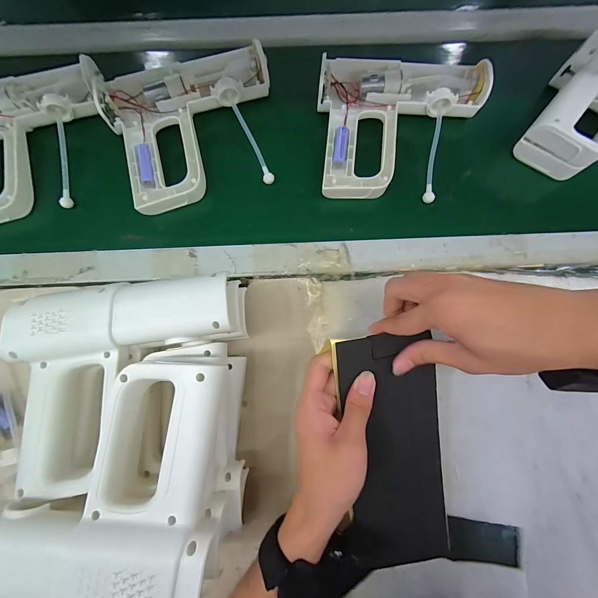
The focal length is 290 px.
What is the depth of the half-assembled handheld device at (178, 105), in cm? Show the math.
Opposite edges: (83, 72), (268, 72)
Physical size: about 23.3 cm
Size in pixels = 268 - 83 = 185 px
Distance = focal length * physical size / size in pixels = 290 * 23.3 / 185 = 36.5 cm
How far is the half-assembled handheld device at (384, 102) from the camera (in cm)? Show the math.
Opposite edges: (318, 90), (491, 90)
Physical size: about 22.0 cm
Size in pixels = 491 - 318 = 173 px
Distance = focal length * physical size / size in pixels = 290 * 22.0 / 173 = 36.9 cm
